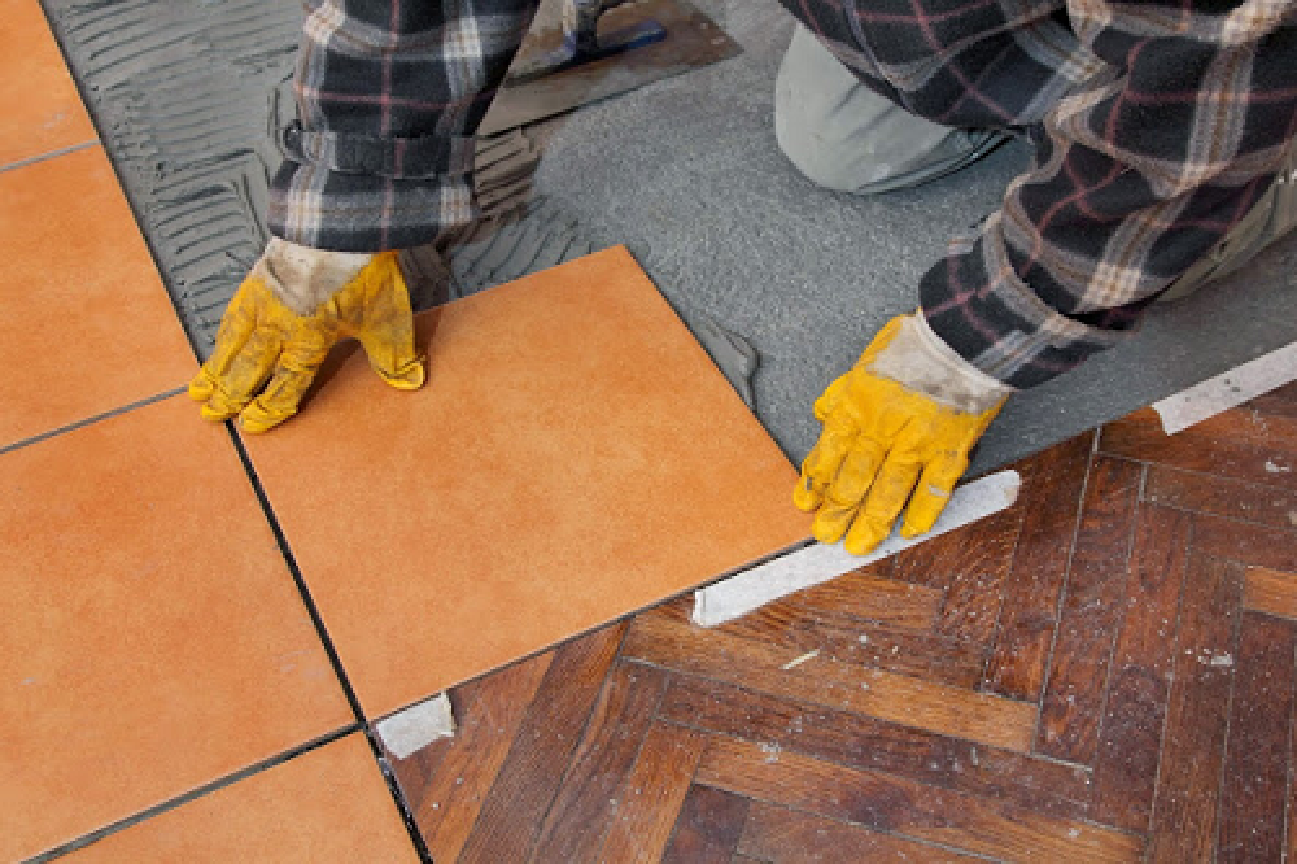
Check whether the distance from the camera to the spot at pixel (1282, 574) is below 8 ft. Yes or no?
yes
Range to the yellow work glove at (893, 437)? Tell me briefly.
Depth: 4.4 ft.
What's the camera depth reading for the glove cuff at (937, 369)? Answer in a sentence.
I'd estimate 4.4 ft.
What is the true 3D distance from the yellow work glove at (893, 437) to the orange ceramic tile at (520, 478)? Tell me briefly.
Approximately 1.1 ft.
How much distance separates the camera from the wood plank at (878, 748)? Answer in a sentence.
That's 4.1 ft.
